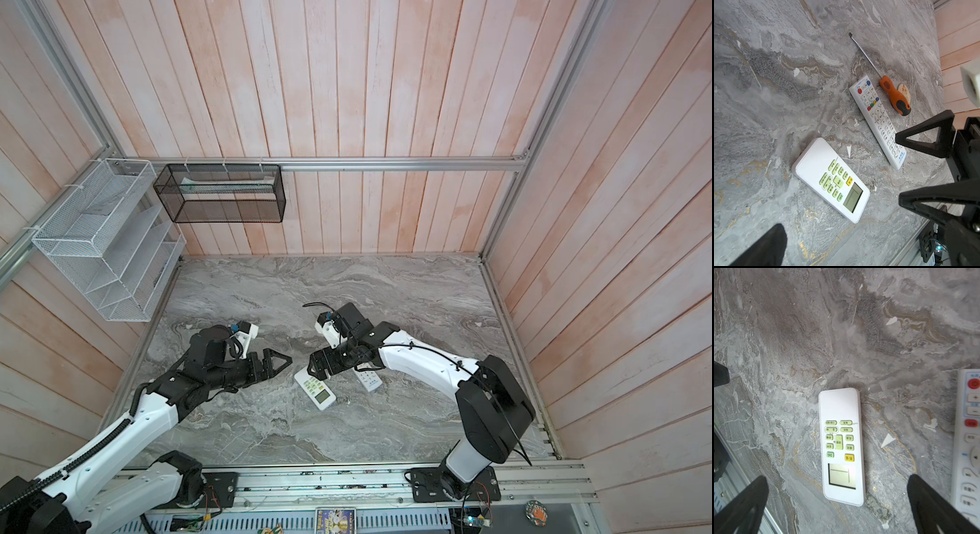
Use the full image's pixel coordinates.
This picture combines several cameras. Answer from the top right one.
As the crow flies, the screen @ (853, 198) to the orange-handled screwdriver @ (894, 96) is 216 mm.
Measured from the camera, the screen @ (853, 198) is 252 mm away.
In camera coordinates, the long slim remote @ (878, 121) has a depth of 302 mm.
